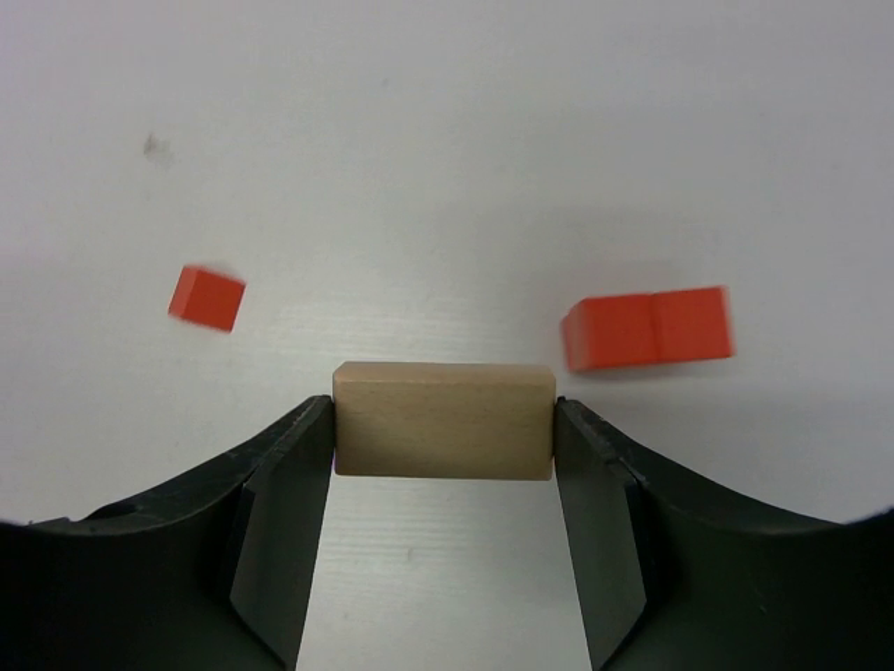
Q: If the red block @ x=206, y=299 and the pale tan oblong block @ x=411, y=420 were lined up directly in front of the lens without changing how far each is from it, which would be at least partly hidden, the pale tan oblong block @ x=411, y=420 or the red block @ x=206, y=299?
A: the red block
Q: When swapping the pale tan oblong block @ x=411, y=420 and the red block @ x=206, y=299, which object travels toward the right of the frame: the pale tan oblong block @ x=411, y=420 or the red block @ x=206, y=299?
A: the red block
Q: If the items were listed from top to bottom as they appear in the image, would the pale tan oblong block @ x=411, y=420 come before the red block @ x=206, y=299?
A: no
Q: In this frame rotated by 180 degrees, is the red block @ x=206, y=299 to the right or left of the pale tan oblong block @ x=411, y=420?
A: right
